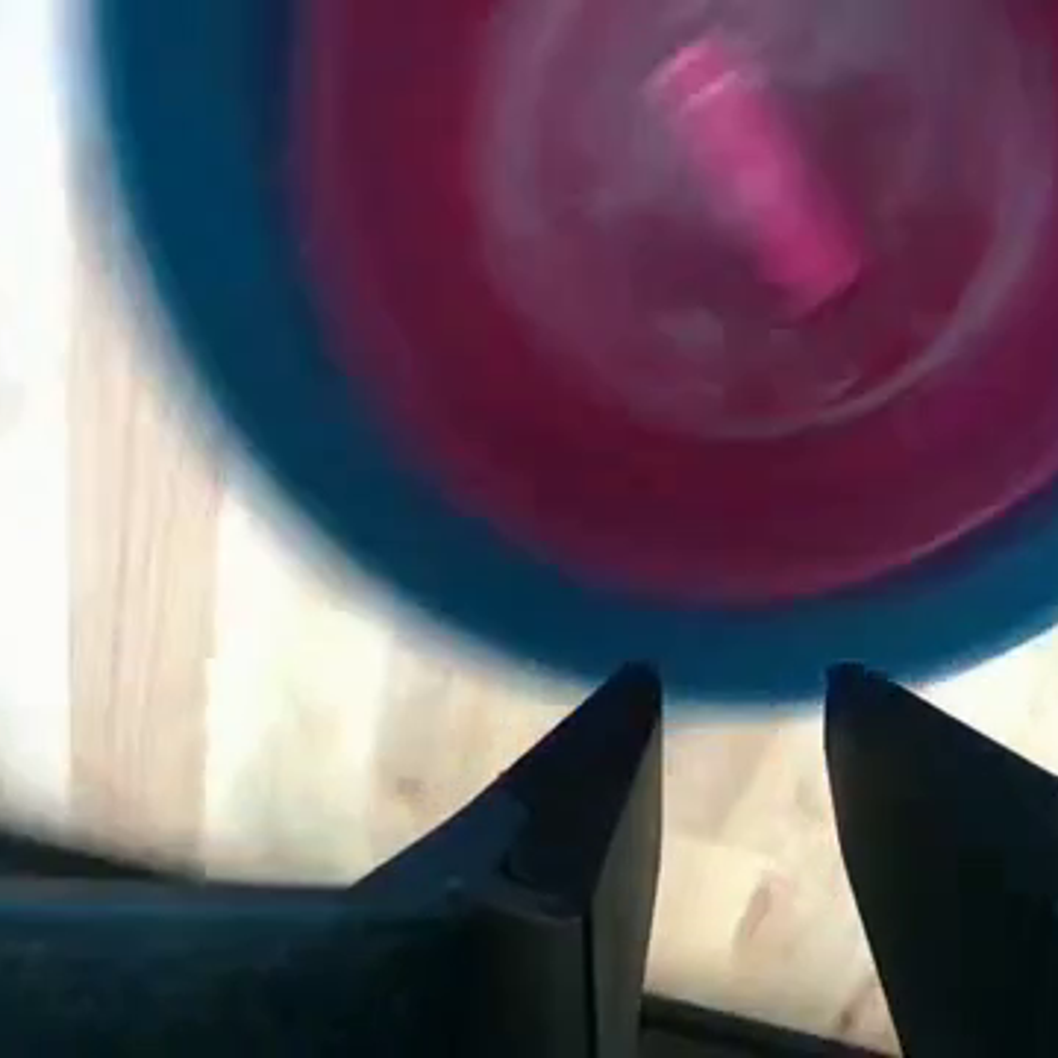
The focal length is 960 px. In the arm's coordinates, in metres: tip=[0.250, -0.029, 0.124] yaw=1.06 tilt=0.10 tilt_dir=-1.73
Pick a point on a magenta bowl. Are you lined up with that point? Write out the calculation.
Magenta bowl: at (777, 324)
Spot straight below the gripper: (734, 411)
Gap right in the image ≈ 0.009 m
Gap up in the image ≈ 0.021 m
Image right, in the arm's axes = (cos(yaw), sin(yaw)) = (cos(1.06), sin(1.06)) = (0.489, 0.872)
Image up, in the arm's axes = (-sin(yaw), cos(yaw)) = (-0.872, 0.489)
Move = gap right × image right + gap up × image up = 0.009 × (0.489, 0.872) + 0.021 × (-0.872, 0.489) = (-0.014, 0.018) m
Goal = tip + move = (0.250, -0.029) + (-0.014, 0.018) = (0.236, -0.011) m
Length of the move = √((-0.014)² + 0.018²) = 0.023 m
Lined up (within 0.02 m)? 0.023 ≥ 0.02, so no
